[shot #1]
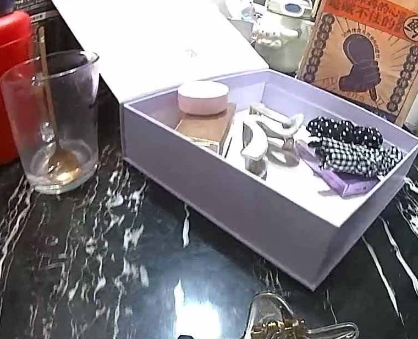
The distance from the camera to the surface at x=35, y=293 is 19.8 cm.
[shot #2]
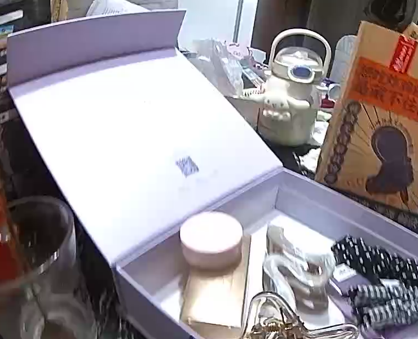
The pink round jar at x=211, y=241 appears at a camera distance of 25.2 cm.
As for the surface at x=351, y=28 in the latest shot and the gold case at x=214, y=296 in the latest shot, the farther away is the surface at x=351, y=28 in the latest shot.
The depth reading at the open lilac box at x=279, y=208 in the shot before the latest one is 21.0 cm.
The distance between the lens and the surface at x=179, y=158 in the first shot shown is 26.9 cm.
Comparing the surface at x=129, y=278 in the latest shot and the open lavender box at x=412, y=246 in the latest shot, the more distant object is the open lavender box at x=412, y=246 in the latest shot.
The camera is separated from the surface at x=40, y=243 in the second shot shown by 22.9 cm.
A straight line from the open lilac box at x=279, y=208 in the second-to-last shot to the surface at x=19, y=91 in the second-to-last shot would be 20.8 cm long.
